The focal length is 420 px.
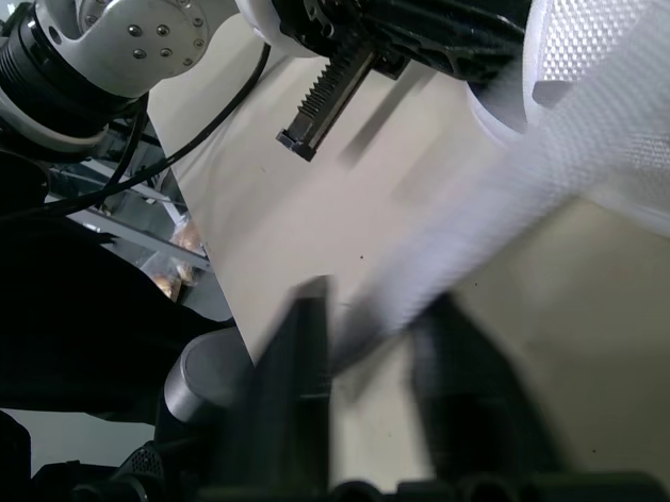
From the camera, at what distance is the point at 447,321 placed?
0.081 metres

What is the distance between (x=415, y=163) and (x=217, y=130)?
174mm

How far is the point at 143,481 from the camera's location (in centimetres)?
26.8

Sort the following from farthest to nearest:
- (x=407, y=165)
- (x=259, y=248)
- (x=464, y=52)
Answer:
(x=259, y=248)
(x=407, y=165)
(x=464, y=52)

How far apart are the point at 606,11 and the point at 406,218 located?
8.0 centimetres

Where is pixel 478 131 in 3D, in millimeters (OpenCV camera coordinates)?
(47, -39, 136)

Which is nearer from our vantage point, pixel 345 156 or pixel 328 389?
pixel 328 389

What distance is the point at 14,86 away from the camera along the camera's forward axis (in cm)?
19.6

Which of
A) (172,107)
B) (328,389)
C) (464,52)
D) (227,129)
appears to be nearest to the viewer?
(328,389)

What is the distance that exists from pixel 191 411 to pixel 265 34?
29.7cm

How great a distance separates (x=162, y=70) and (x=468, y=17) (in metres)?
0.151

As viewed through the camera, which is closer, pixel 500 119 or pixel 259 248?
pixel 500 119

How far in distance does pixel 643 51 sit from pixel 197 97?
30.4 cm

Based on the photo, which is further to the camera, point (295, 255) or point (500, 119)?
point (295, 255)

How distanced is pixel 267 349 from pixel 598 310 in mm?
76

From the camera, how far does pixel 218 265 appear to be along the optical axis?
21.2 centimetres

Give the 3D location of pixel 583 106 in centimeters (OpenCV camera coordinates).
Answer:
(4.7, -2.8, 7.8)

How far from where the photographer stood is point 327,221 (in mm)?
170

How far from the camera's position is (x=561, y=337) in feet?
0.322

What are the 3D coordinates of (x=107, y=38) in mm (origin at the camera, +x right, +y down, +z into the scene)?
(-96, -89, 173)

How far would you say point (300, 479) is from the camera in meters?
0.059

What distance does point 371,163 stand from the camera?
0.166 meters

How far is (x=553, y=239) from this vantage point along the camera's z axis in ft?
0.352
